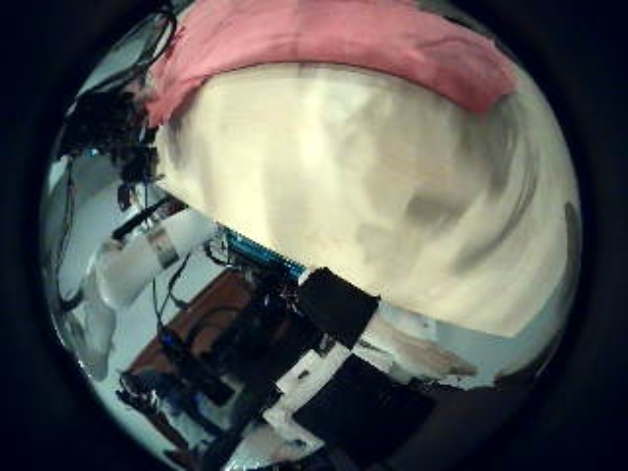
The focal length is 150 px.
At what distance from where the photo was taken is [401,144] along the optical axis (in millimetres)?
88

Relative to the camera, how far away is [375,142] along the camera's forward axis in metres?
0.10

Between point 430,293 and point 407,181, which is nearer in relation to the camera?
point 407,181

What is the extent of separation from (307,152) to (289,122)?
0.107ft

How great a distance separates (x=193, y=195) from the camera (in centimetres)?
24.7

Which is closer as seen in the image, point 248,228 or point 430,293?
point 430,293

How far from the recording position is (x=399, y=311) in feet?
0.55

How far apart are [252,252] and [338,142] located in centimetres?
30.7

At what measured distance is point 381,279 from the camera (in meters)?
0.15

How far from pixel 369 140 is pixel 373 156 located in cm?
1.3

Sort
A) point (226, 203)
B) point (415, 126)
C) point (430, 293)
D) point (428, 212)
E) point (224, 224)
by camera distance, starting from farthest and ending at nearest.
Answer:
point (224, 224) → point (226, 203) → point (430, 293) → point (428, 212) → point (415, 126)

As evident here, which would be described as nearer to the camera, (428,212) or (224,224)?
(428,212)

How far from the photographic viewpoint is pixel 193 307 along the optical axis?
3.672 ft

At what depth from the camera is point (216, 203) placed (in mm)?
220

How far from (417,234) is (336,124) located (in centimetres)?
11.6

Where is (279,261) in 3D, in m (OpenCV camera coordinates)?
(-0.064, 0.065, 0.313)

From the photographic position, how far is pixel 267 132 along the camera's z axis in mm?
126

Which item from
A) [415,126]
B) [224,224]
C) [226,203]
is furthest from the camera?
[224,224]

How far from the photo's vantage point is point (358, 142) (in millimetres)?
101

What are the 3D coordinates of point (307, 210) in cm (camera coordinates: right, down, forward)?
(-0.2, -2.2, 15.3)

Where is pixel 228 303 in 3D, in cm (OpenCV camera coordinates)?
(-82.7, 73.3, 130.8)

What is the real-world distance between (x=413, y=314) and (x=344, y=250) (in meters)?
0.14

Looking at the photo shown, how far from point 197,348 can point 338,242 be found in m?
1.72
